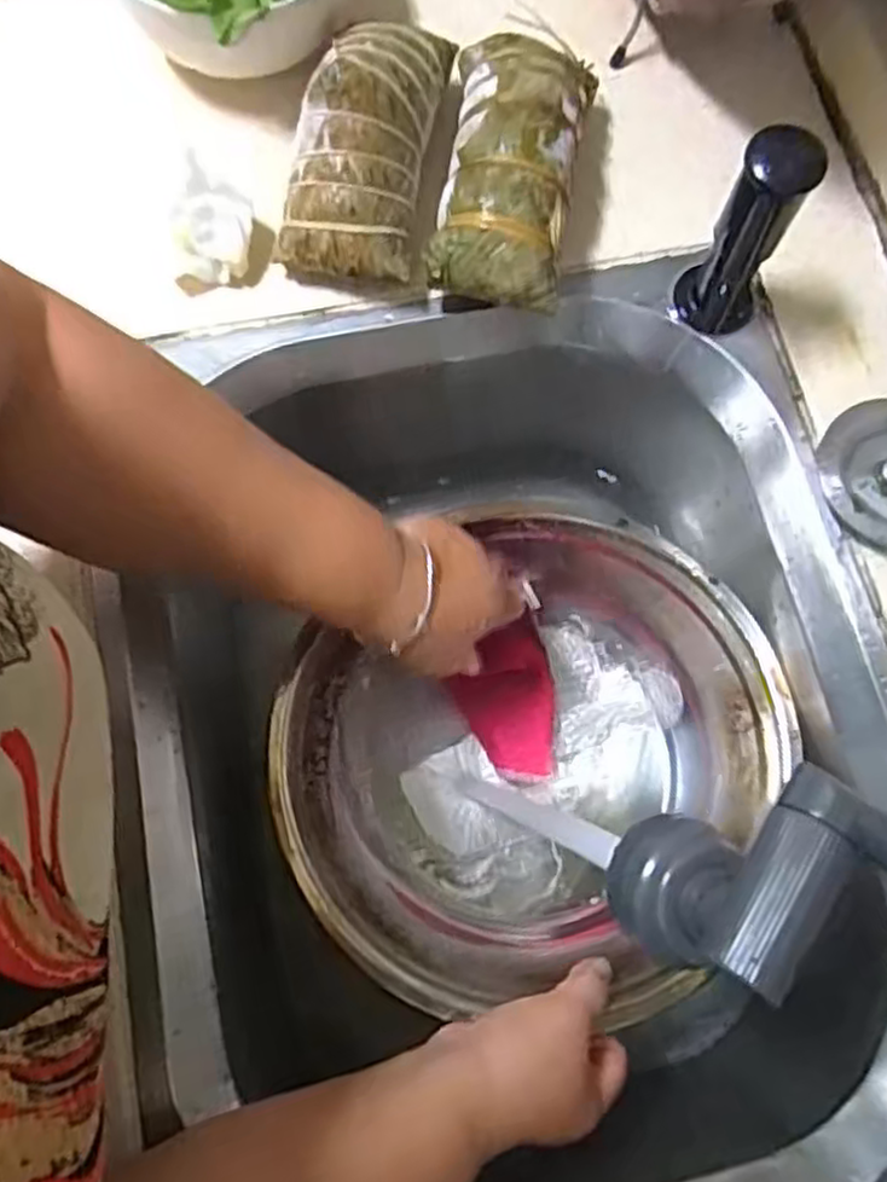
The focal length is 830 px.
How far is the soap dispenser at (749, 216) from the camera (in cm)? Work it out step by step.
Endpoints: (802, 128), (696, 331)
True size ≈ 12.2 cm
Apparent size = sqrt((802 - 696)^2 + (331 - 128)^2) = 229 px
Distance from the camera = focal length * true size / apparent size = 830 * 12.2 / 229 = 44.2 cm
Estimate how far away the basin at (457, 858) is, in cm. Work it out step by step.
Endpoints: (265, 754), (803, 754)
True size ≈ 33.4 cm
Apparent size = 803 - 265 = 538 px
Distance from the camera = focal length * true size / apparent size = 830 * 33.4 / 538 = 51.5 cm
